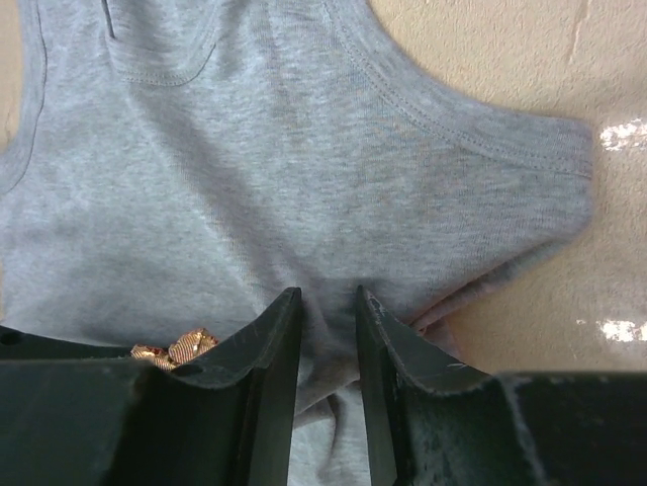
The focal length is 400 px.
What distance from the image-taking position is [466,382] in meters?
0.039

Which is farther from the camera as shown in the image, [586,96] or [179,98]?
[179,98]

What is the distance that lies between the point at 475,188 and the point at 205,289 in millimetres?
130

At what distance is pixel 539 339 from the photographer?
13.0 centimetres

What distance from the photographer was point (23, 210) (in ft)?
0.836

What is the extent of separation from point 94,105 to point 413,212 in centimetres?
17.6

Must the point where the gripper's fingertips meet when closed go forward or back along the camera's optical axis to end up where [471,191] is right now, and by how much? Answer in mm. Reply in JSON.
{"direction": "back", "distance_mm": 19}

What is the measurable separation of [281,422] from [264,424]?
0.025 m

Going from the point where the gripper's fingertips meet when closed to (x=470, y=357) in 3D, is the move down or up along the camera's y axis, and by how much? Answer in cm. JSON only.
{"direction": "down", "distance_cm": 2.1}

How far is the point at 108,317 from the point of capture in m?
0.233

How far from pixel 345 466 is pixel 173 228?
0.445ft

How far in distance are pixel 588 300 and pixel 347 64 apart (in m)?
0.111

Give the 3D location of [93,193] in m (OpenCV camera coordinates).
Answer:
(-0.131, -0.030, 0.218)

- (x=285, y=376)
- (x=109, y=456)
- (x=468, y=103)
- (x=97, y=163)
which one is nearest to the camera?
(x=109, y=456)

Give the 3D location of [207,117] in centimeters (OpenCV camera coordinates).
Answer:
(-5.4, -5.7, 17.1)

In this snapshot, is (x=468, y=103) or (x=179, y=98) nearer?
(x=468, y=103)

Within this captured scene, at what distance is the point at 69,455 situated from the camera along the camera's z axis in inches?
1.16

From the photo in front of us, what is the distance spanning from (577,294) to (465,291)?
3.4 cm

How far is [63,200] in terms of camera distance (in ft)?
0.762

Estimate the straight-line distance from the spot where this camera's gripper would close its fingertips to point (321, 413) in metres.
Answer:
0.055

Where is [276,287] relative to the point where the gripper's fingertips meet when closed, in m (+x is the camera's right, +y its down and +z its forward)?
(-0.022, -0.002, 0.019)

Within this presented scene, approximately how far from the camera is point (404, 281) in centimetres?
14.5

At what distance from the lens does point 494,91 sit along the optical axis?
12.3 centimetres

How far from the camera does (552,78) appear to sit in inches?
4.54

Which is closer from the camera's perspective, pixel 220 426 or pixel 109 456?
pixel 109 456

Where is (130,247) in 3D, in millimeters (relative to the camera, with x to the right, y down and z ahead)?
(-107, -1, 210)

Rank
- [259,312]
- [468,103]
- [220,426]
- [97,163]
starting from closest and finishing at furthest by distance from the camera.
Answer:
[220,426] < [468,103] < [259,312] < [97,163]
